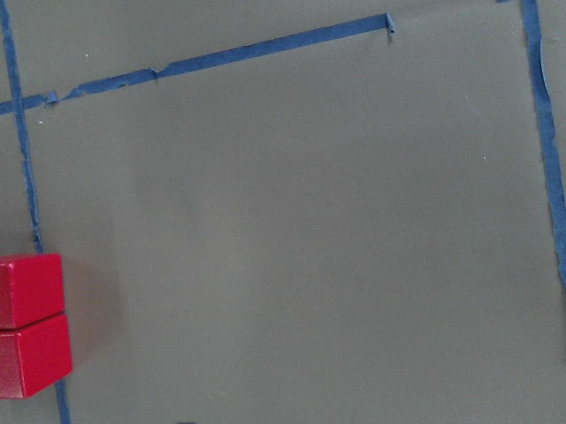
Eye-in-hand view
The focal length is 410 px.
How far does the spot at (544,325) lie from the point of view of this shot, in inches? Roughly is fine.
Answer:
roughly 11 in
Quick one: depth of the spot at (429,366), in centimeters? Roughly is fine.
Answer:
roughly 29 cm
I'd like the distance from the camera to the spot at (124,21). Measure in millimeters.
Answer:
roughly 325 mm
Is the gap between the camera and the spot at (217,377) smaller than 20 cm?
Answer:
no
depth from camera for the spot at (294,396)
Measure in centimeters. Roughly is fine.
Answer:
roughly 31 cm
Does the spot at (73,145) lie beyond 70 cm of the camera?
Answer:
no
